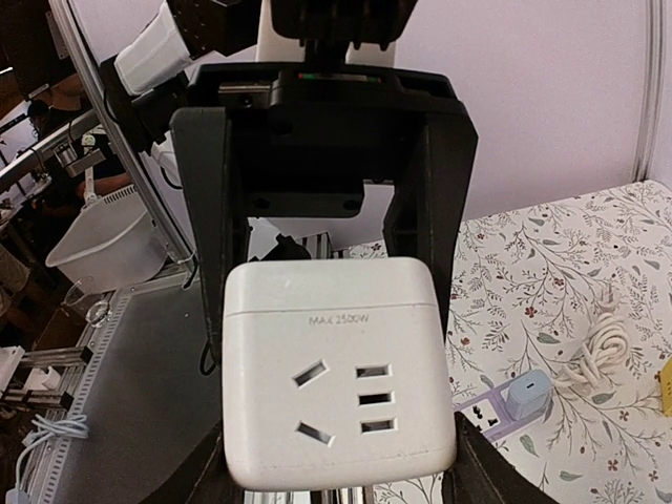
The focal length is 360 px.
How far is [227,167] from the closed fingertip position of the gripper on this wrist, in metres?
0.085

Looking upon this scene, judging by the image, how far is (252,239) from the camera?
416 mm

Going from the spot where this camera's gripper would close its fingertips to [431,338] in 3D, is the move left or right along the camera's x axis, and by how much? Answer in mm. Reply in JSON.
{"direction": "right", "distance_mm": 21}

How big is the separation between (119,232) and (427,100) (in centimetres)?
103.4

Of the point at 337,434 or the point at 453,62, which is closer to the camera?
the point at 337,434

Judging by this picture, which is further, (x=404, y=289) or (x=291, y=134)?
(x=291, y=134)

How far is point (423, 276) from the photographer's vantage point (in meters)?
0.091

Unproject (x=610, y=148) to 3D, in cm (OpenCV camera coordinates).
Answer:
(57.4, -21.4, 58.1)

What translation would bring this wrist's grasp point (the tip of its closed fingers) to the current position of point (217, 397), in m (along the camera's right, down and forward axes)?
(-0.173, 0.158, 0.372)

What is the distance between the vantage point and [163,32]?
22.8cm

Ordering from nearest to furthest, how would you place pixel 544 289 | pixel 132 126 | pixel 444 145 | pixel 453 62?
pixel 444 145
pixel 132 126
pixel 544 289
pixel 453 62

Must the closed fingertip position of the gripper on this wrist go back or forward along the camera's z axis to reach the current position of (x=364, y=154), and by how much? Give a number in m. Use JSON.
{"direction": "forward", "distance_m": 0.040}

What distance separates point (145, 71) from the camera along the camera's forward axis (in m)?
0.286

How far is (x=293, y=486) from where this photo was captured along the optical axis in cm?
6.6

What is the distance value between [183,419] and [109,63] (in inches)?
18.74

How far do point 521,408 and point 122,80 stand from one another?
54.1cm

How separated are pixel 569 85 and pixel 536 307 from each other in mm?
411

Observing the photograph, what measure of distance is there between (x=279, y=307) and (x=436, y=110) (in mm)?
81

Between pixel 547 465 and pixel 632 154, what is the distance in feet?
2.246

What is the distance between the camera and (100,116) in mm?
500

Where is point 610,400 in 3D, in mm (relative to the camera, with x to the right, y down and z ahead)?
(319, 176, 308)

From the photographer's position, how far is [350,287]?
3.43 inches

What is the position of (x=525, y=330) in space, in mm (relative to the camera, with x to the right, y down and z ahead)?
(250, 106, 424)

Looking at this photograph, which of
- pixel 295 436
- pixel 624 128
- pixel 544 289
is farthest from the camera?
pixel 624 128

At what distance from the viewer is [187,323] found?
23.69 inches

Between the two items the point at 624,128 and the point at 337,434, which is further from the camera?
the point at 624,128

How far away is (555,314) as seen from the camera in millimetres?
424
